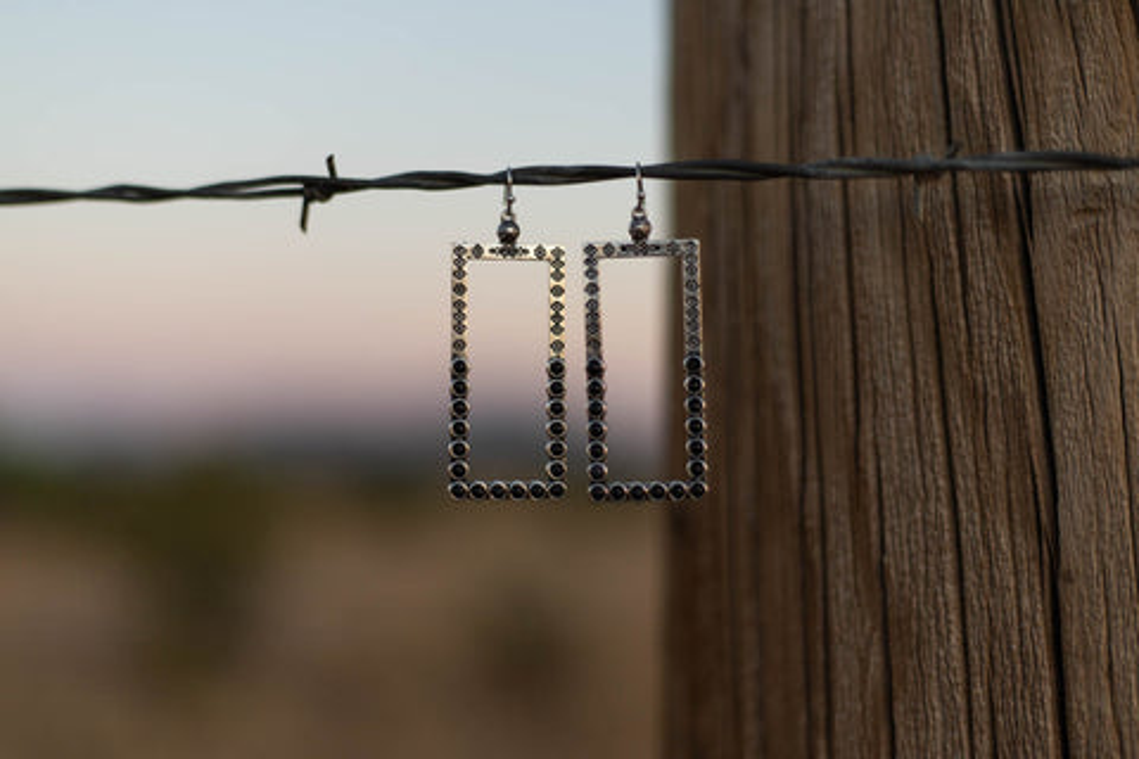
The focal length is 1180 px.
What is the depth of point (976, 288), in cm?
27.0
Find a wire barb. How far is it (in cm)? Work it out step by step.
Pixel: (319, 190)
Edge pixels: (302, 231), (335, 157)
Apparent size = sqrt((335 - 302)^2 + (231 - 157)^2) = 81 px
Physical size: about 1.9 cm
Distance from the camera = focal length * physical size / apparent size = 1180 * 1.9 / 81 = 27.7 cm
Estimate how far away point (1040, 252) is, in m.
0.266
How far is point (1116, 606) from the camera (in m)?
0.258
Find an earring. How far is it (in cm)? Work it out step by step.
Pixel: (689, 364)
Edge pixels: (639, 164), (648, 499)
Apparent size = sqrt((648 - 639)^2 + (499 - 164)^2) = 335 px
Physical size: about 8.0 cm
Distance from the camera = focal length * physical size / apparent size = 1180 * 8.0 / 335 = 28.2 cm
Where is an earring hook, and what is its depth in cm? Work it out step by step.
Pixel: (639, 212)
Edge pixels: (639, 162), (639, 240)
Apparent size = 240 - 162 = 78 px
Physical size: about 1.9 cm
Distance from the camera = focal length * physical size / apparent size = 1180 * 1.9 / 78 = 28.7 cm
